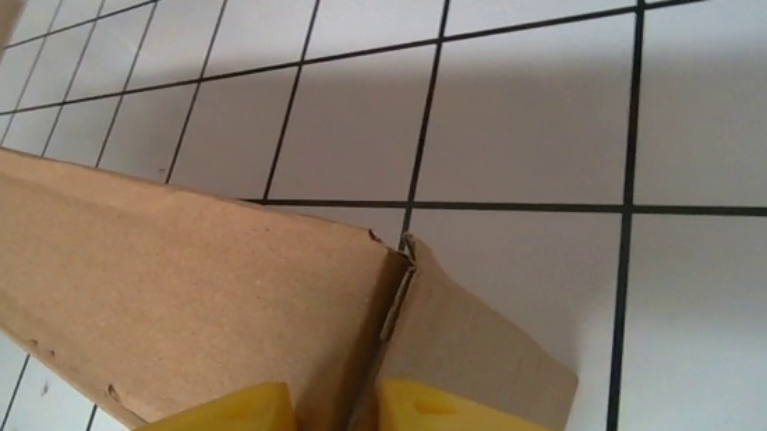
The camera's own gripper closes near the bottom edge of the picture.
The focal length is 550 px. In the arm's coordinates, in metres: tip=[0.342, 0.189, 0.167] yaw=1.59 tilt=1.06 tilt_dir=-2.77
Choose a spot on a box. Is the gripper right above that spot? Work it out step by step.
Box: pixel (154, 271)
Where the gripper would land: (332, 410)
Error right in the picture ≈ -0.044 m
Error up in the picture ≈ 0.034 m
Picture right, in the arm's axes = (cos(yaw), sin(yaw)) = (cos(1.59), sin(1.59)) = (-0.019, 1.000)
Picture up, in the arm's axes = (-sin(yaw), cos(yaw)) = (-1.000, -0.019)
Move = error right * picture right + error up * picture up = -0.044 * (-0.019, 1.000) + 0.034 * (-1.000, -0.019) = (-0.033, -0.045) m
New position = tip + move = (0.342, 0.189) + (-0.033, -0.045) = (0.309, 0.144) m
Distance to move = sqrt((-0.033)^2 + (-0.045)^2) = 0.056 m
Lined up (within 0.02 m)? 0.056 >= 0.02, so no
